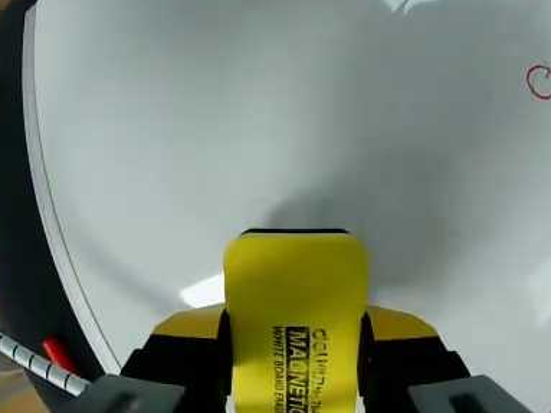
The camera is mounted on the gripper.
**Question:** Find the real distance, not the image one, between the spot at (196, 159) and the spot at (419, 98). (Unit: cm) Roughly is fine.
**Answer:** 13

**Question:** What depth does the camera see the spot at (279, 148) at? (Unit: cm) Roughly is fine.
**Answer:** 15

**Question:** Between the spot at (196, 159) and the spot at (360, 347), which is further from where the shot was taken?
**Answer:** spot at (196, 159)

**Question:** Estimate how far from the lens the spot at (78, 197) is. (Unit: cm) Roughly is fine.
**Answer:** 17

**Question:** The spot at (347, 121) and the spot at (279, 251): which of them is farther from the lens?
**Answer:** spot at (347, 121)

